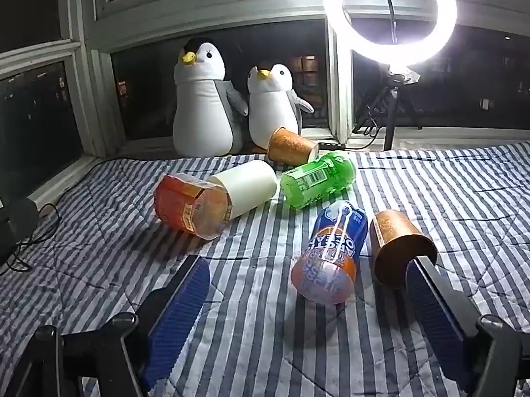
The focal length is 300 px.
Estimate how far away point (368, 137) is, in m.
0.76
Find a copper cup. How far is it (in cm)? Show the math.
Position in the image: (396, 240)
Edges: (371, 264), (417, 228)
Apparent span = sqrt((417 - 371)^2 + (264 - 228)^2) = 58 px
Real span: about 6.3 cm
Depth = focal length * real span / apparent span = 300 * 6.3 / 58 = 32.6 cm
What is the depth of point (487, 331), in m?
0.07
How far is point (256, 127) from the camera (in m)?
0.70
